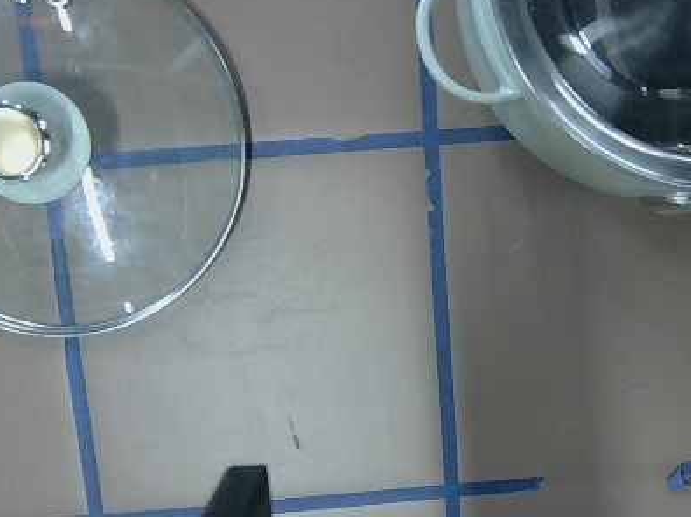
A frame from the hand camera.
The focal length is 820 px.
> Find the depth of point (417, 212). I need it in cm. Roughly is fine. Reply in plain English.
Estimated at 52 cm.
> Find the depth of point (90, 105). I need it in cm. Roughly is fine. Reply in plain English.
Estimated at 53 cm.
> Find the depth of point (644, 357). I need it in cm. Roughly is fine. Reply in plain English.
Estimated at 53 cm.
> Find the depth of point (495, 18). I need it in cm. Roughly is fine. Reply in plain English.
Estimated at 37 cm.
> Find the depth of point (46, 28). I need it in cm. Roughly is fine. Reply in plain English.
Estimated at 52 cm.
> Find the depth of point (286, 27). I need it in cm. Roughly is fine. Reply in plain English.
Estimated at 52 cm.
> Point (392, 138) — depth (cm)? Roughly is fine. Reply in plain English.
About 52 cm.
